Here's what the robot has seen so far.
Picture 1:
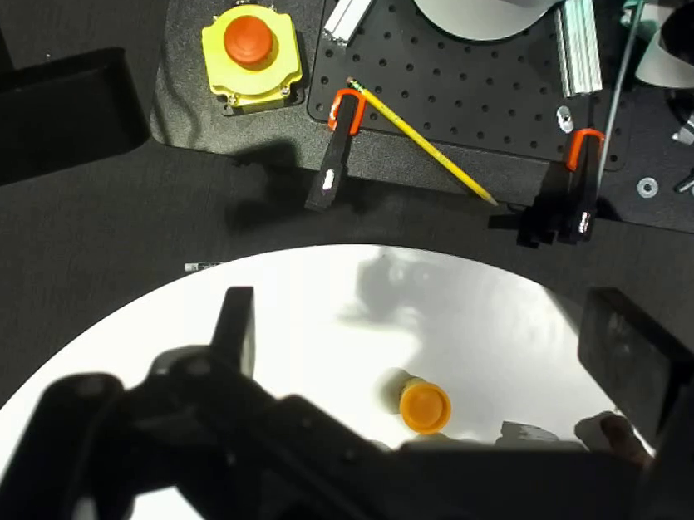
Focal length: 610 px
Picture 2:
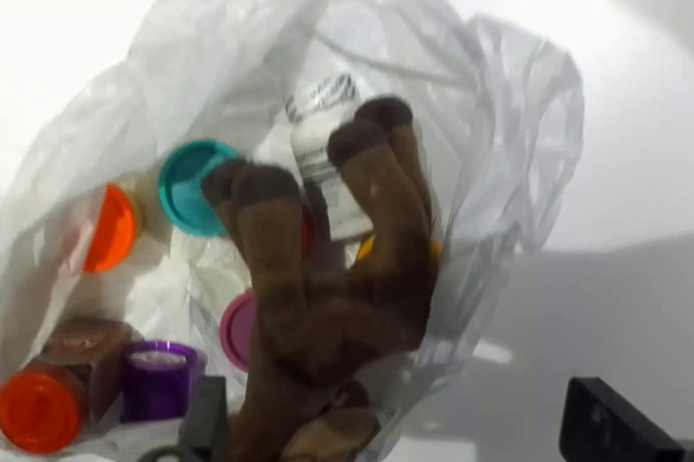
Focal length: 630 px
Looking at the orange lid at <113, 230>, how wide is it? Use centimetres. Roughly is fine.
About 2 cm.
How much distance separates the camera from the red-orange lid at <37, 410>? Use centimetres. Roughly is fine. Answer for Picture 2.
About 32 cm.
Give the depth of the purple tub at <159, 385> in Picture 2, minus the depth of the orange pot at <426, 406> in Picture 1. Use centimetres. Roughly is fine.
-23 cm.
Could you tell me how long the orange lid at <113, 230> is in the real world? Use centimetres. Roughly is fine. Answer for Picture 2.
About 4 cm.
